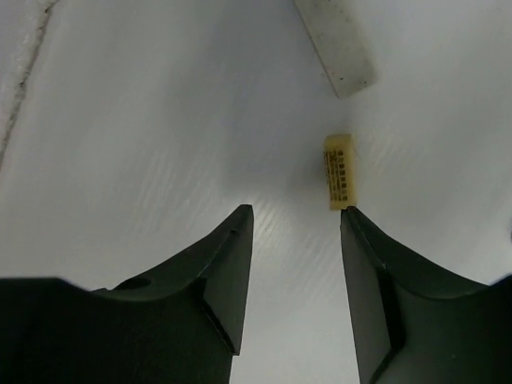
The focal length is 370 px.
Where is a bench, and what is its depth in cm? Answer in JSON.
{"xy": [136, 120], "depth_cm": 17.7}
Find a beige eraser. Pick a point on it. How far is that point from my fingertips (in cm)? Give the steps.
Where the fingertips would meet: pixel (295, 216), depth ≈ 14.9 cm
Beige eraser: pixel (340, 170), depth ≈ 16.8 cm
Ahead = object depth − fingertip depth = 16.8 − 14.9 = 1.9 cm
Right of the fingertips ≈ 2.0 cm
Down from the fingertips ≈ -1.8 cm
Distance = √(ahead² + right² + down²) = √(1.9² + 2.0² + (-1.8)²) = 3.3 cm
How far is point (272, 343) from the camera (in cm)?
21.2
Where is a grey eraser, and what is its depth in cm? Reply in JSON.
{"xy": [333, 31], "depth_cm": 16.6}
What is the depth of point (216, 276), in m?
0.085
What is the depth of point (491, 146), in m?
0.189
